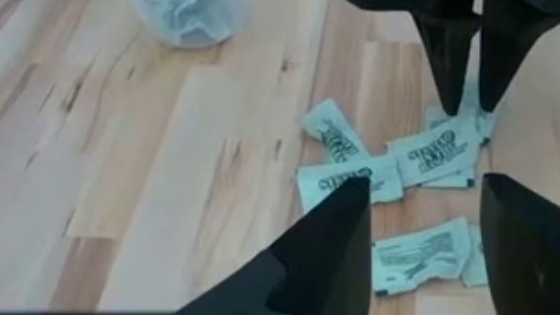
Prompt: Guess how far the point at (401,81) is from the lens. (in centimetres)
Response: 41.8 centimetres

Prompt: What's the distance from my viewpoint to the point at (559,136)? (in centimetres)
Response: 36.5 centimetres

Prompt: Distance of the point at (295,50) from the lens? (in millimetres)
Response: 455 millimetres

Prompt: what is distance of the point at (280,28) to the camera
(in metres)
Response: 0.474 metres

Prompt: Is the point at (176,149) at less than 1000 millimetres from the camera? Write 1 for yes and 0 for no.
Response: 1

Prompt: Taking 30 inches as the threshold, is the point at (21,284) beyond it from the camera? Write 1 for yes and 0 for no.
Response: 0

